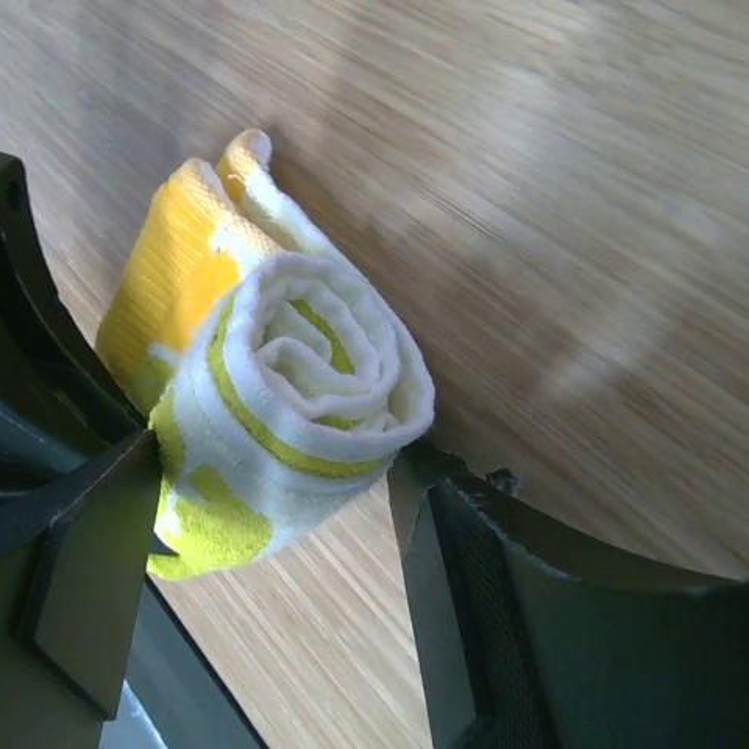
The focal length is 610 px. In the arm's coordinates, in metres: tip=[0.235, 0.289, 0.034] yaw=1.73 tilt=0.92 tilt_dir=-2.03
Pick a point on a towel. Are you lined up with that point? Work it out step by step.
Towel: pixel (280, 381)
Spot straight below the gripper: (341, 417)
Error right in the picture ≈ 0.018 m, after correcting for the viewing angle (in raw pixels, the point is left of the landing spot)
Error up in the picture ≈ 0.028 m
Picture right, in the arm's axes = (cos(yaw), sin(yaw)) = (cos(1.73), sin(1.73)) = (-0.159, 0.987)
Picture up, in the arm's axes = (-sin(yaw), cos(yaw)) = (-0.987, -0.159)
Move = error right × picture right + error up × picture up = 0.018 × (-0.159, 0.987) + 0.028 × (-0.987, -0.159) = (-0.030, 0.013) m
Goal = tip + move = (0.235, 0.289) + (-0.030, 0.013) = (0.205, 0.302) m
Distance to move = √((-0.030)² + 0.013²) = 0.033 m
Lined up (within 0.02 m)? 0.033 ≥ 0.02, so no
